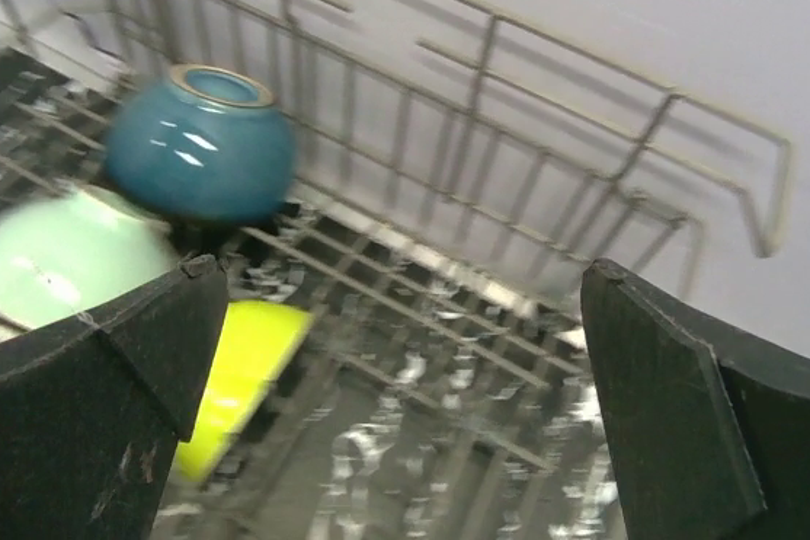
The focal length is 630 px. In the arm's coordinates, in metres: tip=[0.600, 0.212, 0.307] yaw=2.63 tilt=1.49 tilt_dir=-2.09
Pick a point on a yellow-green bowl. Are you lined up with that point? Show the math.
Yellow-green bowl: pixel (266, 325)
Spot straight below the gripper: (357, 498)
Gap right in the image ≈ -0.054 m
Gap up in the image ≈ 0.064 m
Image right, in the arm's axes = (cos(yaw), sin(yaw)) = (cos(2.63), sin(2.63)) = (-0.872, 0.490)
Image up, in the arm's axes = (-sin(yaw), cos(yaw)) = (-0.490, -0.872)
Move = gap right × image right + gap up × image up = -0.054 × (-0.872, 0.490) + 0.064 × (-0.490, -0.872) = (0.016, -0.082) m
Target = tip + move = (0.600, 0.212) + (0.016, -0.082) = (0.616, 0.130) m
Length of the move = √(0.016² + (-0.082)²) = 0.084 m
Lined up (within 0.02 m)? 0.084 ≥ 0.02, so no
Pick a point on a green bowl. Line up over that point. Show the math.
Green bowl: pixel (70, 249)
Spot straight below the gripper: (357, 498)
Gap right in the image ≈ -0.156 m
Gap up in the image ≈ 0.094 m
Image right, in the arm's axes = (cos(yaw), sin(yaw)) = (cos(2.63), sin(2.63)) = (-0.872, 0.490)
Image up, in the arm's axes = (-sin(yaw), cos(yaw)) = (-0.490, -0.872)
Move = gap right × image right + gap up × image up = -0.156 × (-0.872, 0.490) + 0.094 × (-0.490, -0.872) = (0.090, -0.158) m
Target = tip + move = (0.600, 0.212) + (0.090, -0.158) = (0.690, 0.054) m
Length of the move = √(0.090² + (-0.158)²) = 0.182 m
Lined up before the move (within 0.02 m)? 0.182 ≥ 0.02, so no
